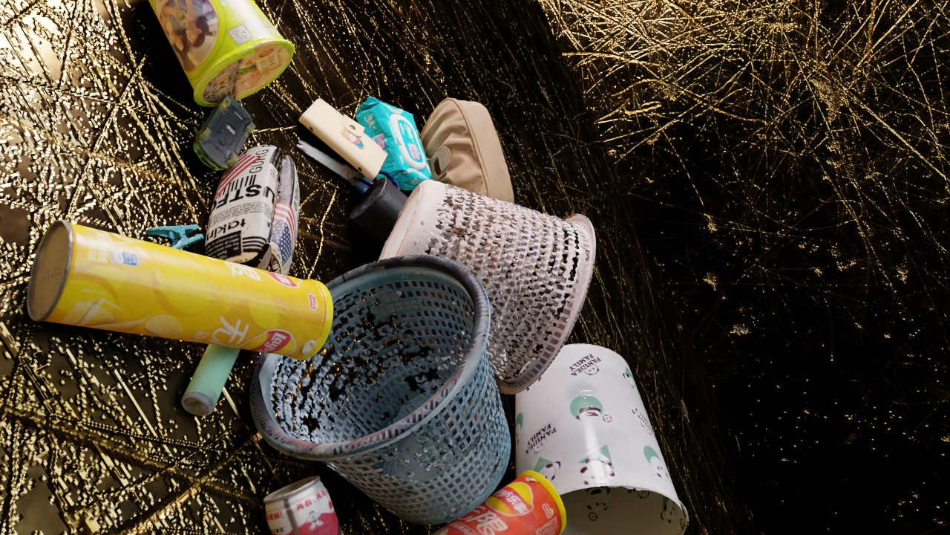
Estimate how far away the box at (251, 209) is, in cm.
65.6
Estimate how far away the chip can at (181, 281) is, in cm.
52.6
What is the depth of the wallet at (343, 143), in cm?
87.2
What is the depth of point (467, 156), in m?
0.985
